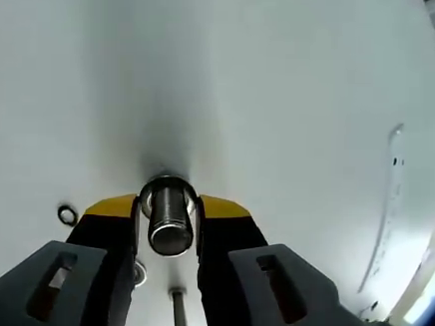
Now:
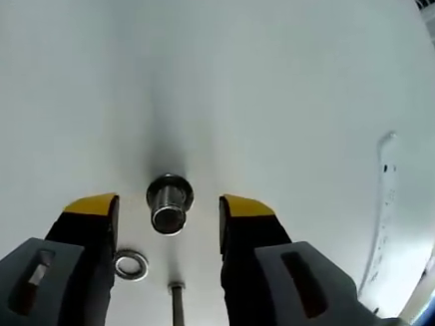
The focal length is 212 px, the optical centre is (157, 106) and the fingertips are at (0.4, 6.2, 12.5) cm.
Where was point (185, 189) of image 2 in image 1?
[187, 191]
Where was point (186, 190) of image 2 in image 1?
[189, 192]
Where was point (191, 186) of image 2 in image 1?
[192, 188]
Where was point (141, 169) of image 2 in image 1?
[136, 170]
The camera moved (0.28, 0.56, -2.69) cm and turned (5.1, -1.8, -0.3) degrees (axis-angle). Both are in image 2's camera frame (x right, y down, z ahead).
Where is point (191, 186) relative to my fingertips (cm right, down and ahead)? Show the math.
In image 1: (192, 188)
Lens distortion: small
Without the rotation = (192, 188) rotated by (-5.1, 1.8, 0.3) degrees = (200, 211)
Parallax in y = 211 - 186 = 25 px
Pixels from centre = 211 - 106 = 105 px
Depth = (focal length * move down - pixels from centre * move ahead) / parallax = (212 * 0.56 - 105 * (-2.69)) / 25 = (118.72 - (-282.45)) / 25 = 401.17 / 25 = 16.0 cm
Right of the camera ≈ 2.7 cm
Down from the camera ≈ 6.4 cm
Offset = (right, down, depth) - fingertips = (2.7, 6.4, 16.0) - (0.4, 6.2, 12.5) = (2.3, 0.2, 3.5) cm
Between the fingers? no
